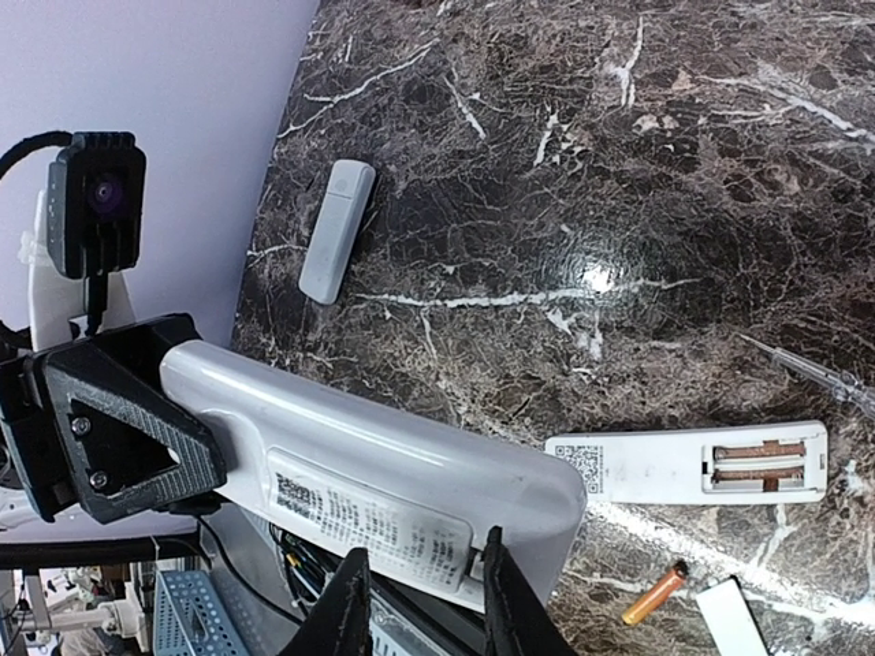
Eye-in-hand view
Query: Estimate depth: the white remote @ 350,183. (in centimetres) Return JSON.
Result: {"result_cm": 40.4}
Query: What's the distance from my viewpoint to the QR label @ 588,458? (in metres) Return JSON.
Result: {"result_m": 0.228}
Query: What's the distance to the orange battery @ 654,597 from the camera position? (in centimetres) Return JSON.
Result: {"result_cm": 20.0}
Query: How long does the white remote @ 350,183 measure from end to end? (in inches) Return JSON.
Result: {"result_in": 5.2}
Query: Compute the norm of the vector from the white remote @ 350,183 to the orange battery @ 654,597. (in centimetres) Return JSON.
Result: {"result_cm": 38.9}
